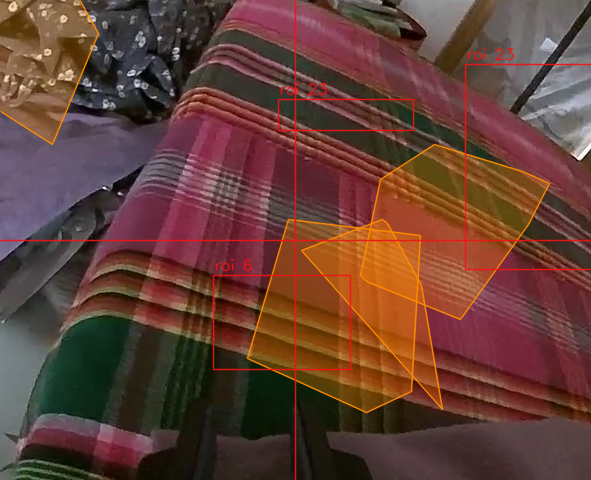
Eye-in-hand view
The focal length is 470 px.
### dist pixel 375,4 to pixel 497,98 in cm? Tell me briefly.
roughly 81.0 centimeters

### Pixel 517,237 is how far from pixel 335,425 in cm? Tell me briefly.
roughly 22.8 centimeters

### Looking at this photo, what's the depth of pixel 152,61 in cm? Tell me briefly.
Roughly 35.9 centimeters from the viewpoint.

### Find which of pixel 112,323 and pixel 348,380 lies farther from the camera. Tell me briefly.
Pixel 348,380 is deeper.

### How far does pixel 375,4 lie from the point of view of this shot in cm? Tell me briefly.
The depth is 112.3 centimeters.

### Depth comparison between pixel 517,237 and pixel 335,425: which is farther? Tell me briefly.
That would be pixel 517,237.

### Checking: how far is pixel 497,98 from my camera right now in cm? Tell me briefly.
Roughly 168.8 centimeters.

